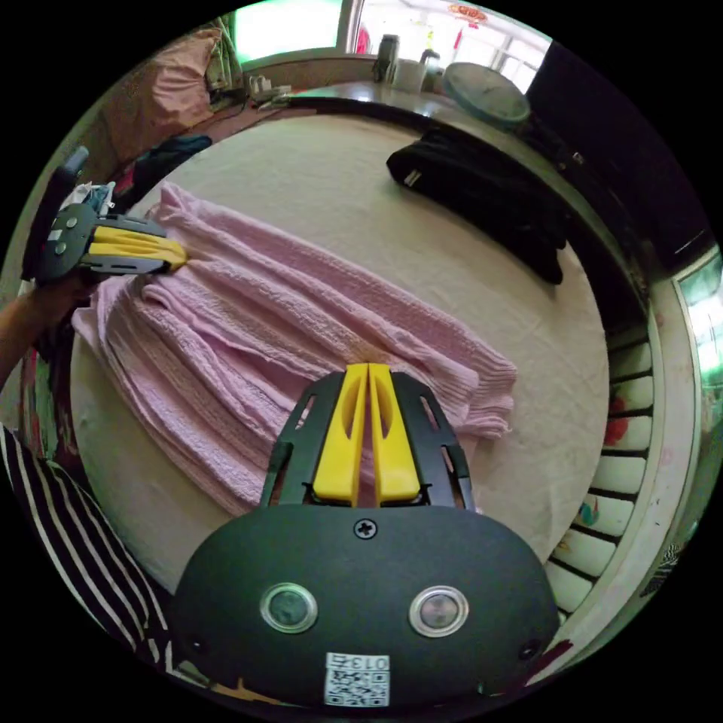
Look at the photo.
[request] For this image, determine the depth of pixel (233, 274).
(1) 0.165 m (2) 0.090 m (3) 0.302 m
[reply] 1
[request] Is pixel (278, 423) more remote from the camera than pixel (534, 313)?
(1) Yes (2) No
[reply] 2
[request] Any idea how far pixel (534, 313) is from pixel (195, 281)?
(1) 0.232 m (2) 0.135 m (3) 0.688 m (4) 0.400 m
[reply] 4
